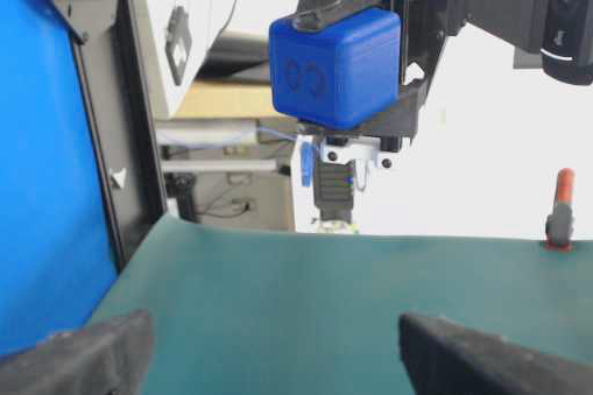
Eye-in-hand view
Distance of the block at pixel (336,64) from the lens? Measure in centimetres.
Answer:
roughly 29.3 cm
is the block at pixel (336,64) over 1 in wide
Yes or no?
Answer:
yes
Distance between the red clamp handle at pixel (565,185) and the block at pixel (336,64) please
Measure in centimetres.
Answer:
roughly 75.0 cm
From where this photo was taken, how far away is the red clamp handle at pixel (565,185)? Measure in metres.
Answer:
roughly 0.965 m
